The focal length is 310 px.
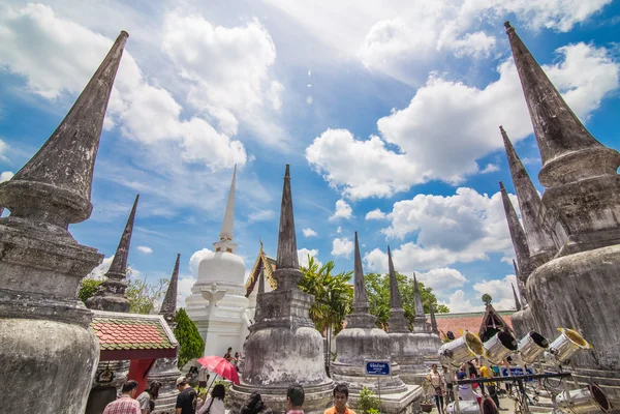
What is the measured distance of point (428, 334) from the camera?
2022 centimetres

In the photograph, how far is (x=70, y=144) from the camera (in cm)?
330

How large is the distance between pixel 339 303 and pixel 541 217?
18.8m

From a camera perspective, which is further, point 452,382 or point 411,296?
point 411,296

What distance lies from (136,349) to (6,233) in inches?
174

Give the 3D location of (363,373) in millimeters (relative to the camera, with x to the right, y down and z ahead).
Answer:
(2123, 6617, 12180)

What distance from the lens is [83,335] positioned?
2.68 m

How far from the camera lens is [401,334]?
724 inches

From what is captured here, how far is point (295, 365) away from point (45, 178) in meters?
5.98

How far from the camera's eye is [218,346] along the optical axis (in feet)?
80.5

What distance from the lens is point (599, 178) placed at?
327 centimetres

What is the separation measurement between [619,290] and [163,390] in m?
12.9

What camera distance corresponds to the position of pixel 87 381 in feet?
8.75

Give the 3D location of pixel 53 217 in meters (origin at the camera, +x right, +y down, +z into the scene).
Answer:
(-2.52, 0.11, 3.00)

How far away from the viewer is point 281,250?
830cm

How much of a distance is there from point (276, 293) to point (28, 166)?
18.4 ft

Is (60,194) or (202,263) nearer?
(60,194)

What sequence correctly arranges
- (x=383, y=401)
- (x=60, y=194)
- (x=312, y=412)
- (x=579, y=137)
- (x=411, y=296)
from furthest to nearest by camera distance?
(x=411, y=296)
(x=383, y=401)
(x=312, y=412)
(x=579, y=137)
(x=60, y=194)

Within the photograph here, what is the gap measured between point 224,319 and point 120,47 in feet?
80.3

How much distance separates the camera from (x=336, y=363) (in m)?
13.0

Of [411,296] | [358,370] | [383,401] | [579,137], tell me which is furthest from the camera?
[411,296]

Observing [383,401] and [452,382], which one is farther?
[383,401]

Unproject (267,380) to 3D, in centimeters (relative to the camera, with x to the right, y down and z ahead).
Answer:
(-95, 382, 673)
